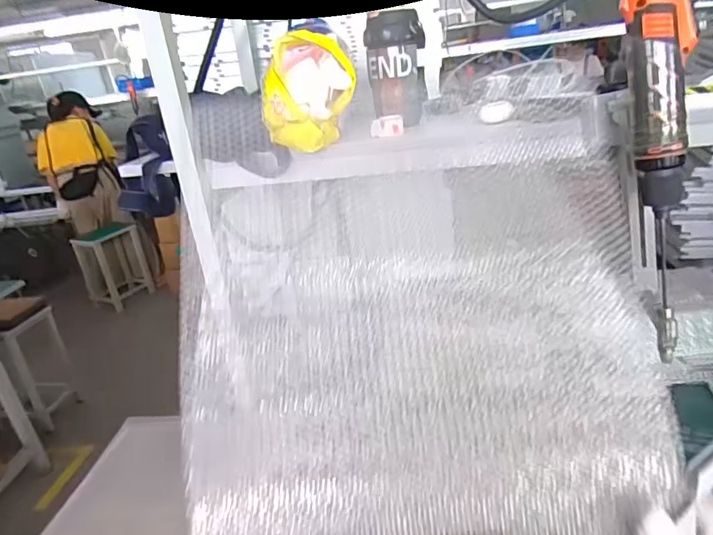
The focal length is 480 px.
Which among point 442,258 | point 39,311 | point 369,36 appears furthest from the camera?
point 39,311

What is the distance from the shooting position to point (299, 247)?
2.971 feet

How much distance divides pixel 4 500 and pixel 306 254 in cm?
149.2

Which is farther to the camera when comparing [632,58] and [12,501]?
[12,501]

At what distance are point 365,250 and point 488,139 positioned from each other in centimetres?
30.9

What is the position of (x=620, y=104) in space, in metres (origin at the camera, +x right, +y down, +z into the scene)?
(0.222, -0.137, 0.404)

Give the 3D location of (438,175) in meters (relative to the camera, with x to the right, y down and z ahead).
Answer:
(0.154, -0.172, 0.902)

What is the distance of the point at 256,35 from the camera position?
2.961 feet

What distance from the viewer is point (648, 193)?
0.380m

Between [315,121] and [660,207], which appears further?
[315,121]

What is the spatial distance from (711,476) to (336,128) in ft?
1.741

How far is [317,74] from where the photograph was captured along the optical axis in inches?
24.03

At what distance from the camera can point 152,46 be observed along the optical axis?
0.604 meters

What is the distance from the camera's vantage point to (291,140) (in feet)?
2.103

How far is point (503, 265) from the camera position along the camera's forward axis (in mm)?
816

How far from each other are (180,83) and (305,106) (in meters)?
0.165

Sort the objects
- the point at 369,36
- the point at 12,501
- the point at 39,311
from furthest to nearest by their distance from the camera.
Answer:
the point at 39,311 > the point at 12,501 > the point at 369,36

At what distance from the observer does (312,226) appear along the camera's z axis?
0.912 meters

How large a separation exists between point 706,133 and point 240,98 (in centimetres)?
72.5

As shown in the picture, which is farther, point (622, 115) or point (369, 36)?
point (369, 36)

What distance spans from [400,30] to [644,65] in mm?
384

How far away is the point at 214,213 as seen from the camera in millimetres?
704

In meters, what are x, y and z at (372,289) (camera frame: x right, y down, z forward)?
(0.029, 0.039, 0.862)
